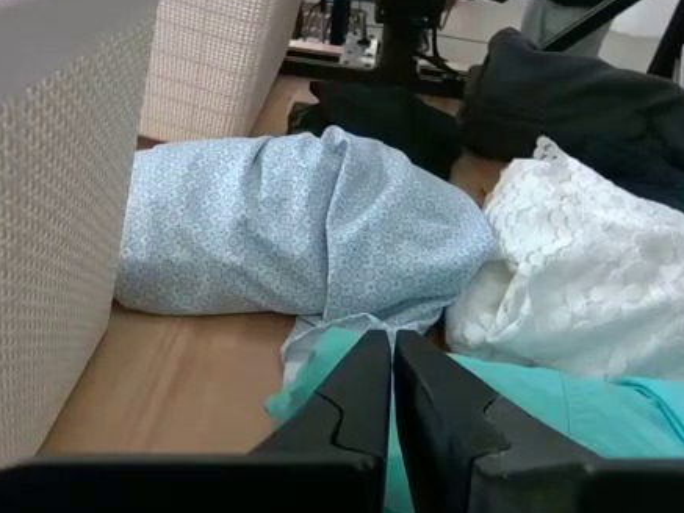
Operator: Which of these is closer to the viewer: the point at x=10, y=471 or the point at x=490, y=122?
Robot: The point at x=10, y=471
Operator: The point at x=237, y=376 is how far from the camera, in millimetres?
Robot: 299mm
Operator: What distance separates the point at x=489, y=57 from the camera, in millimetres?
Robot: 542mm
